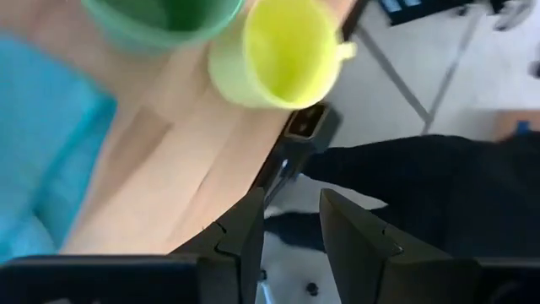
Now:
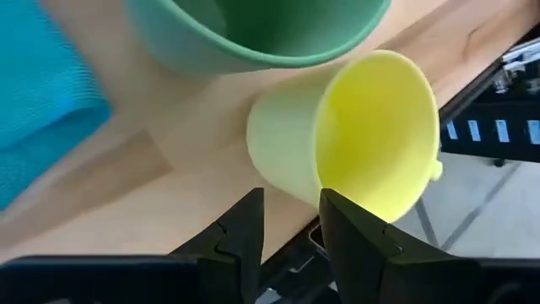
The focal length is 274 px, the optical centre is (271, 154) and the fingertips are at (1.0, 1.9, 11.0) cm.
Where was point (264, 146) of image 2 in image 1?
[228, 81]
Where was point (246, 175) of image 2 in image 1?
[226, 108]
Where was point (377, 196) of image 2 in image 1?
[315, 82]
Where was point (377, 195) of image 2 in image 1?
[315, 81]
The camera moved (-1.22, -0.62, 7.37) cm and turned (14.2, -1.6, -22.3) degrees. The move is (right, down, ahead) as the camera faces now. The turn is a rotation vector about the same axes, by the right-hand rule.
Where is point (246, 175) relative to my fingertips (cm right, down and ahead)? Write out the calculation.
Match in image 1: (226, 108)
Lens distortion: small, but there's too little parallax to triangulate reliably
Depth ~ 20.0 cm
Right of the camera = (x - centre x) * depth / focal length = (246 - 271) * 20.0 / 274 = -1.8 cm
Down from the camera = (y - centre y) * depth / focal length = (175 - 154) * 20.0 / 274 = 1.5 cm
Offset = (right, down, depth) - fingertips = (-1.8, 1.5, 20.0) - (1.0, 1.9, 11.0) = (-2.8, -0.4, 9.0) cm
If I closed now, would that point be between the fingertips? no
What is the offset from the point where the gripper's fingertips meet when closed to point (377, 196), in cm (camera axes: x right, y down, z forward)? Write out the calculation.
Match in image 1: (315, 82)
Lens distortion: small
Corrected for the turn = (315, 82) rotated by (-14.2, 1.6, 22.3) degrees = (332, 173)
Parallax in x = 332 - 377 = -45 px
Pixels from centre = 332 - 271 = 61 px
Depth = (focal length * move right - pixels from centre * move ahead) / parallax = (274 * (-1.22) - 61 * 7.37) / (-45) = (-334.28 - 449.57) / (-45) = -783.85 / (-45) = 17.4 cm
Right of the camera = (x - centre x) * depth / focal length = (377 - 271) * 17.4 / 274 = 6.7 cm
Down from the camera = (y - centre y) * depth / focal length = (196 - 154) * 17.4 / 274 = 2.7 cm
Offset = (right, down, depth) - fingertips = (6.7, 2.7, 17.4) - (1.0, 1.9, 11.0) = (5.7, 0.8, 6.4) cm
If I closed now, would that point be between the fingertips? no
